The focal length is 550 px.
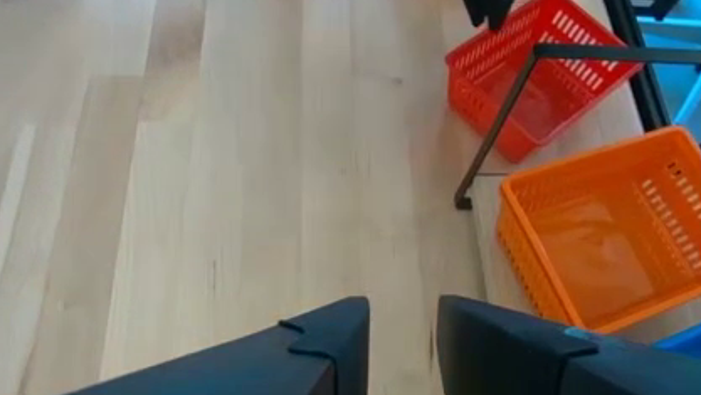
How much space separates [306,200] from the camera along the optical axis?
0.44m

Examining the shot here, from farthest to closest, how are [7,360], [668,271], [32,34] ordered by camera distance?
[32,34] > [668,271] > [7,360]

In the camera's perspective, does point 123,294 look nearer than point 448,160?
Yes

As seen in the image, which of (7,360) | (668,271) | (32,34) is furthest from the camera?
(32,34)

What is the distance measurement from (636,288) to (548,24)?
25.2cm

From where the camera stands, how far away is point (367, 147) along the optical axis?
476 millimetres

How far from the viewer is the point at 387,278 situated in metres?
0.42

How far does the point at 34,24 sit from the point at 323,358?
53.0 centimetres

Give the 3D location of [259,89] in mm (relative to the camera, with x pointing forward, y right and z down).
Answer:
(487, -80, -94)

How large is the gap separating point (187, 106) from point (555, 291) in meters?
0.33

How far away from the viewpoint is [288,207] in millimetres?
438

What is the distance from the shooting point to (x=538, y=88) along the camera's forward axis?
52.6 centimetres

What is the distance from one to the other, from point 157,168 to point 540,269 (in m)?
0.30

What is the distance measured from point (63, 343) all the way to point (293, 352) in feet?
1.19

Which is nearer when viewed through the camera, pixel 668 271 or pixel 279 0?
pixel 668 271

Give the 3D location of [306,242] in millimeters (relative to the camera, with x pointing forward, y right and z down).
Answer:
(426, -34, 36)

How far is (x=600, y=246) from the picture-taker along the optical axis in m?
0.42

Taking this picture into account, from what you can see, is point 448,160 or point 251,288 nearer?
point 251,288

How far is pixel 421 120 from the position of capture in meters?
0.50

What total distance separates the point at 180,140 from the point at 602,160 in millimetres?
329

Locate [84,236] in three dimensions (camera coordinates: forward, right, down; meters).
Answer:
(0.404, -0.197, 0.029)

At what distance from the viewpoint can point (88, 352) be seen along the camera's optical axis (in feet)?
1.20

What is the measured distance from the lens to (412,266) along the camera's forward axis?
0.43 metres
